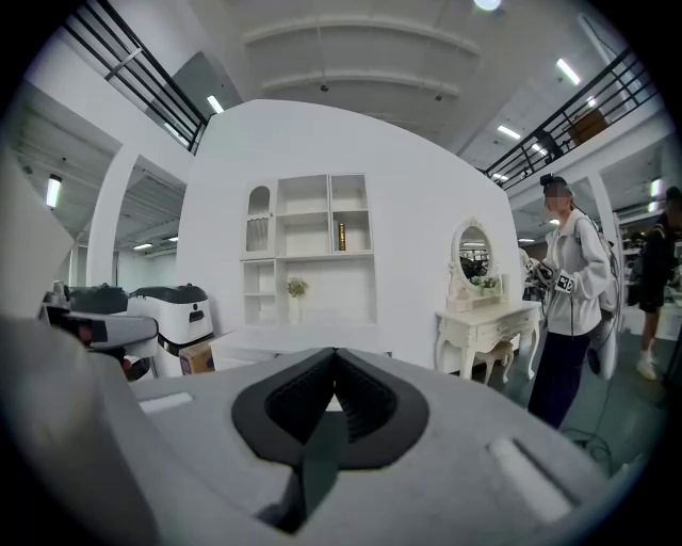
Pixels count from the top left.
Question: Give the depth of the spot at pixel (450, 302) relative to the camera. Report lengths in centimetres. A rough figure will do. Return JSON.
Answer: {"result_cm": 127}

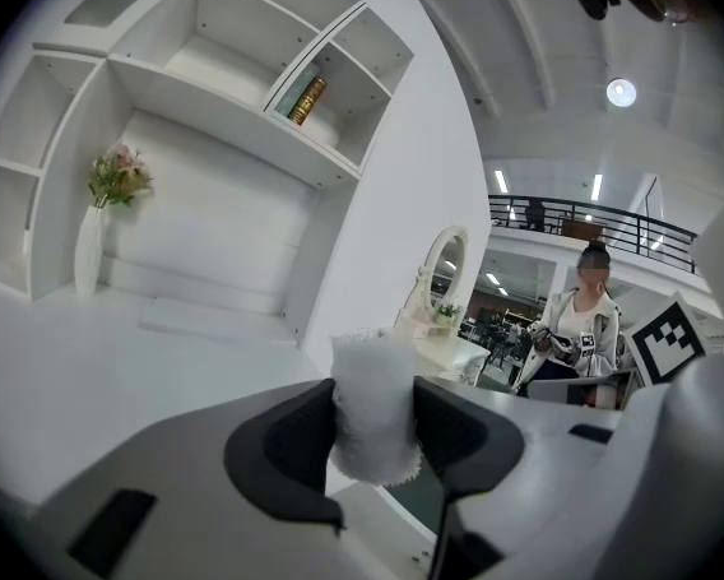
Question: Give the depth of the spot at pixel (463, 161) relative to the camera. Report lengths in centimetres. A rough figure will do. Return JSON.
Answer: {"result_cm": 121}

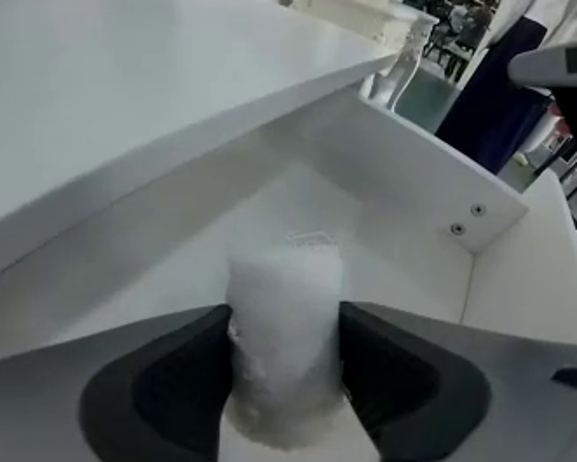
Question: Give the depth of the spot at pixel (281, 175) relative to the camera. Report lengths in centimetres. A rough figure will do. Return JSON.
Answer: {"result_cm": 26}

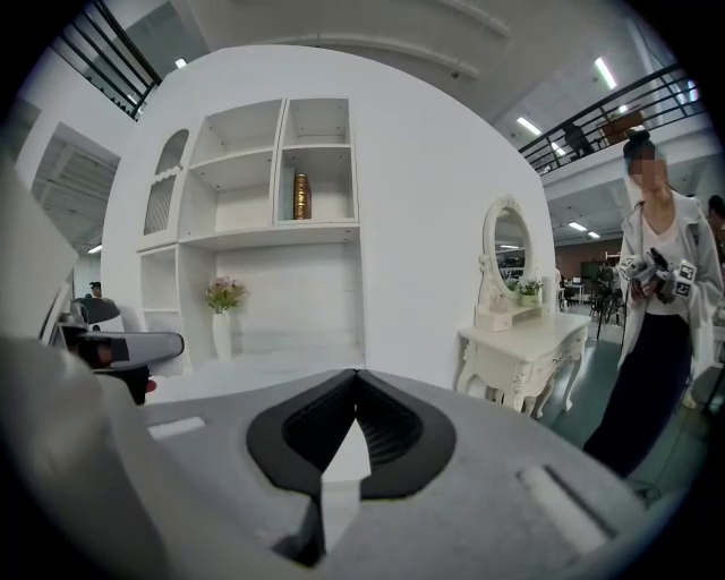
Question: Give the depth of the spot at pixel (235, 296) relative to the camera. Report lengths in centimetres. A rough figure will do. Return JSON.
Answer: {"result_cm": 64}

